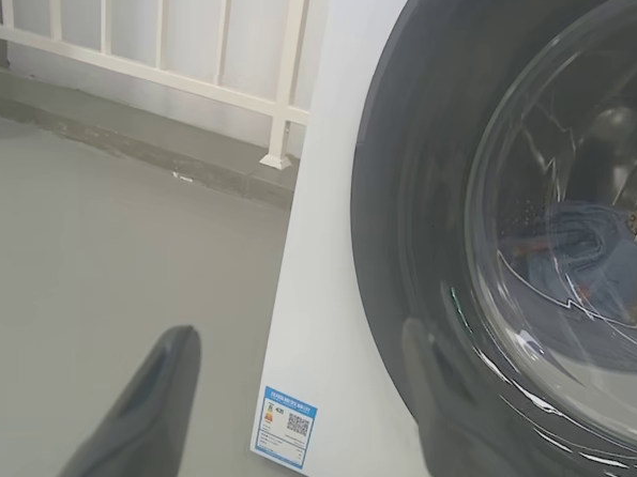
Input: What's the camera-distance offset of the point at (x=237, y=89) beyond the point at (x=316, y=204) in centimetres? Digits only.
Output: 91.3
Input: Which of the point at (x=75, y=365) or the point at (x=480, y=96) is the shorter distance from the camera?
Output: point at (x=480, y=96)
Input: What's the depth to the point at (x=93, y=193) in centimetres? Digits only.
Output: 127.9
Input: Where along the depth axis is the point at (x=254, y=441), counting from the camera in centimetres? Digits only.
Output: 64.2
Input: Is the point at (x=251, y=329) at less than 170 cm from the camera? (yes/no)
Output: yes
